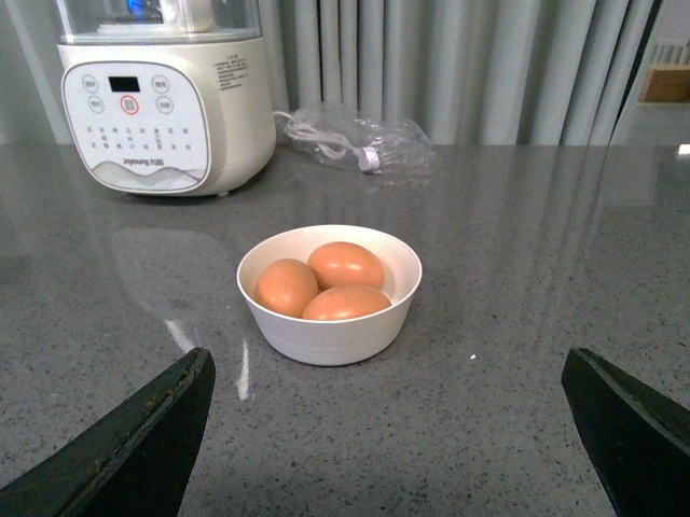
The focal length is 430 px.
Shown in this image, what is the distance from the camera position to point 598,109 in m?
0.667

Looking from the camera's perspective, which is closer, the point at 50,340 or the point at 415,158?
the point at 50,340

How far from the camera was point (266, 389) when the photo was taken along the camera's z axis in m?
0.247

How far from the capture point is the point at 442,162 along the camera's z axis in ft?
1.989

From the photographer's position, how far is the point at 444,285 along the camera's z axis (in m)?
0.338

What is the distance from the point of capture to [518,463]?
0.670 feet

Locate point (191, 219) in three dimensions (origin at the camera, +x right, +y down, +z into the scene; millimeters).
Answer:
(-163, -47, 451)

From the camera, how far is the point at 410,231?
1.389 ft

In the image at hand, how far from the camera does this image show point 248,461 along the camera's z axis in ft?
0.680

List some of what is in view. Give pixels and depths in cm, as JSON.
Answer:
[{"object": "bowl", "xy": [323, 340], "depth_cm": 23.7}]

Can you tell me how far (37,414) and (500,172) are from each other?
21.37 inches

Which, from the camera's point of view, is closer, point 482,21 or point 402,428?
point 402,428

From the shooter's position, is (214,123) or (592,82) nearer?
(214,123)

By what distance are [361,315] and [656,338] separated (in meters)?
0.202

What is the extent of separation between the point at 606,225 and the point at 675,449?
41.9 cm

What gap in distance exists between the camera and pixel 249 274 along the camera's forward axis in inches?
10.97

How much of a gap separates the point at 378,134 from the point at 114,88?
303mm

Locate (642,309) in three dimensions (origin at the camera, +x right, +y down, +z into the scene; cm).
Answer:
(21.4, 3.3, 30.8)
